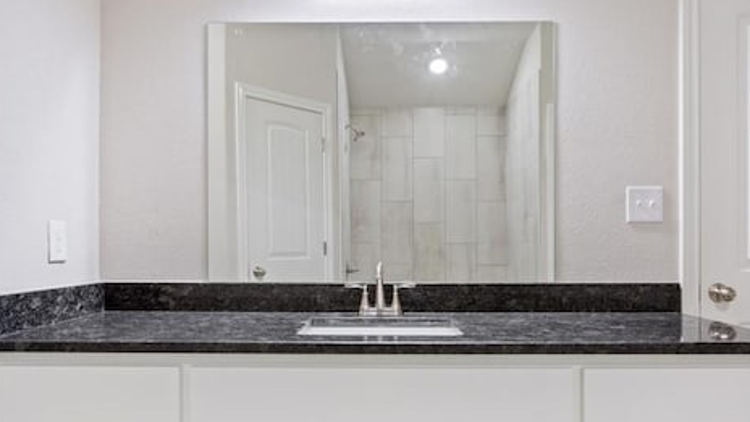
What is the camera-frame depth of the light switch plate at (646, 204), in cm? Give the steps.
Opposite edges: (625, 204), (663, 204)
Physical size across the view ≈ 12.1 cm
Size in pixels = 663 - 625 = 38 px
Focal length ≈ 650 px
Depth = focal length × physical size / size in pixels = 650 × 12.1 / 38 = 207.0 cm
